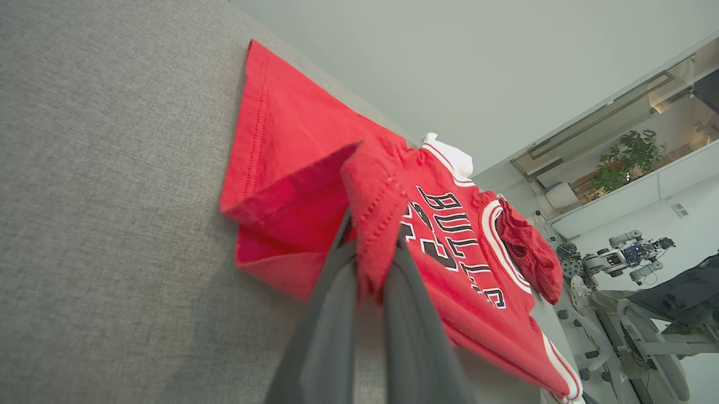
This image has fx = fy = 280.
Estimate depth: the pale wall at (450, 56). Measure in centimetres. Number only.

63.6

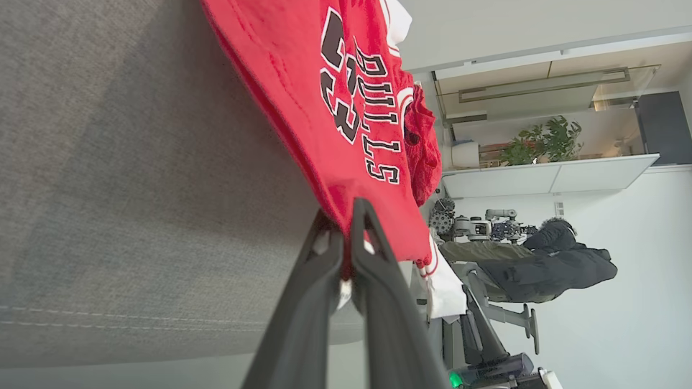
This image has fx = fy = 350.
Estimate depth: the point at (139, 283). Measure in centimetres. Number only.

16.4

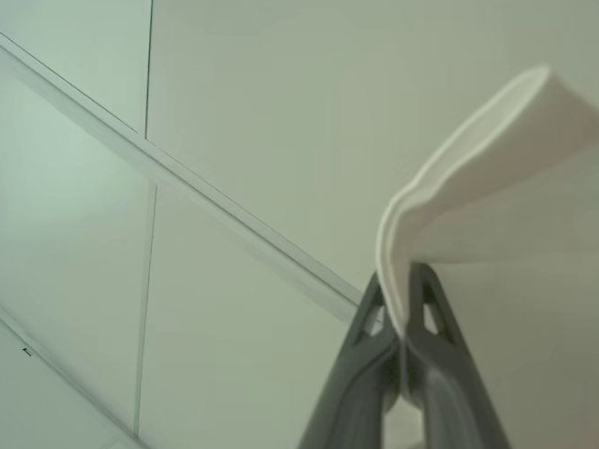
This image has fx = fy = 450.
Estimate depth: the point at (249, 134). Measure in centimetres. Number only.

52.6

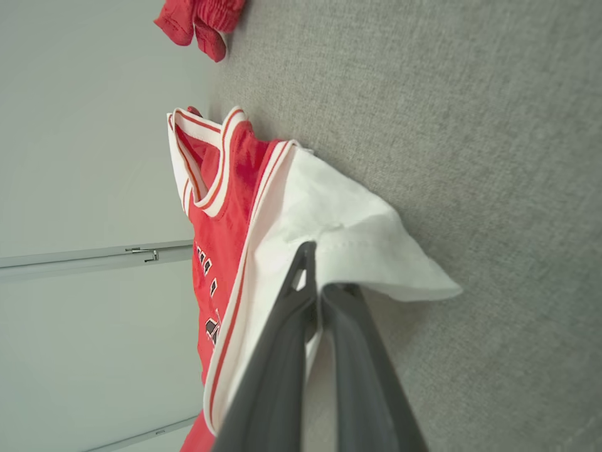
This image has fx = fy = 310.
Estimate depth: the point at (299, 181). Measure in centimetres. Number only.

14.5

